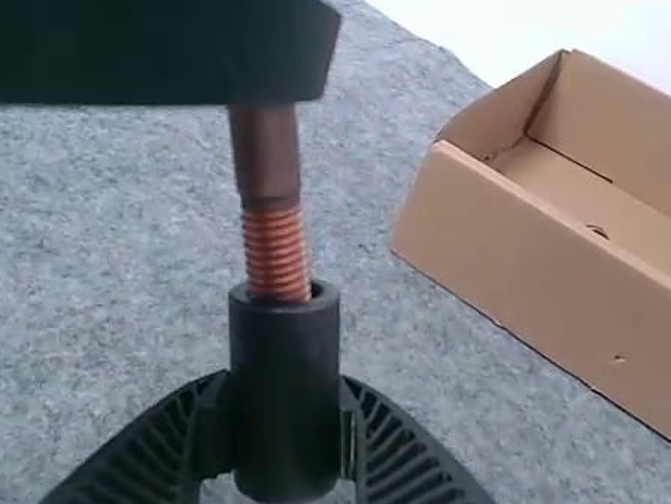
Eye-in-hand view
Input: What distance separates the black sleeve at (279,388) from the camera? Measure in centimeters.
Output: 11.7
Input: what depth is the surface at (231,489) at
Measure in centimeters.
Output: 23.1
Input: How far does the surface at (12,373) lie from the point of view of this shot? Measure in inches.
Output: 9.4
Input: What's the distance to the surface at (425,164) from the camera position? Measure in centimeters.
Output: 30.8
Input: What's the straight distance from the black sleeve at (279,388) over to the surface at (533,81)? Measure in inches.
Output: 13.6
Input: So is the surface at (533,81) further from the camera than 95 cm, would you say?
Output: nope
